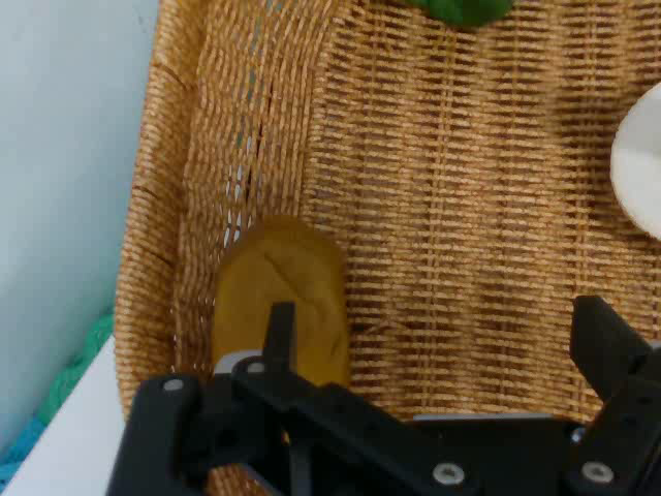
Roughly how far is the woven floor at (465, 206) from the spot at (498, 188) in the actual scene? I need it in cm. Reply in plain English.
Somewhere around 1.5 centimetres.

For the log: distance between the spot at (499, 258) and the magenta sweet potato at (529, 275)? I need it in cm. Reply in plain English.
I don't see any magenta sweet potato in this image.

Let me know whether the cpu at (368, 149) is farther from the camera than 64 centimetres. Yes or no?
No cpu in view, so I can't say.

